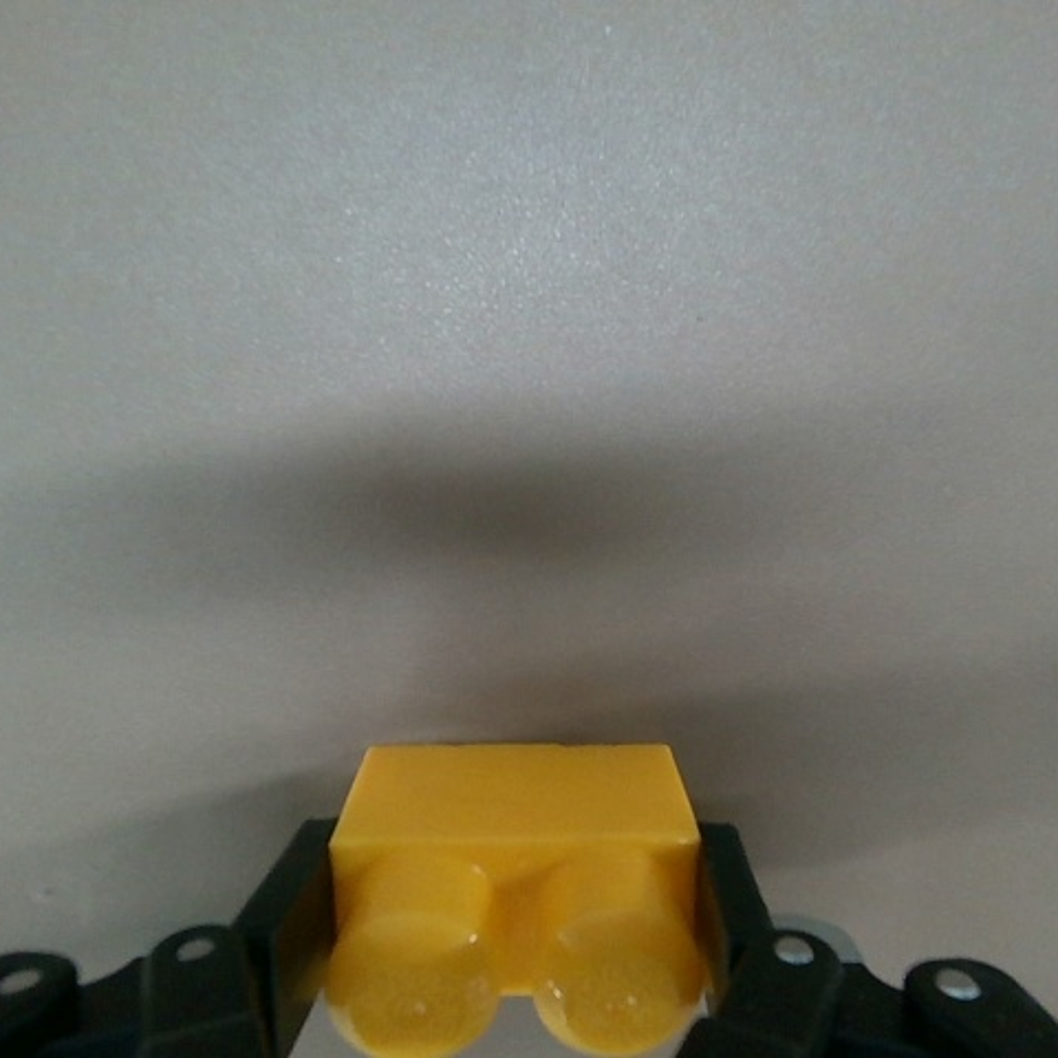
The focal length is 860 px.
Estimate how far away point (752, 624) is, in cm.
17.4
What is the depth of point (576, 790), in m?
0.16
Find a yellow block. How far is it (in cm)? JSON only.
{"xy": [494, 869], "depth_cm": 14.2}
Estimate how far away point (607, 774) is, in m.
0.16
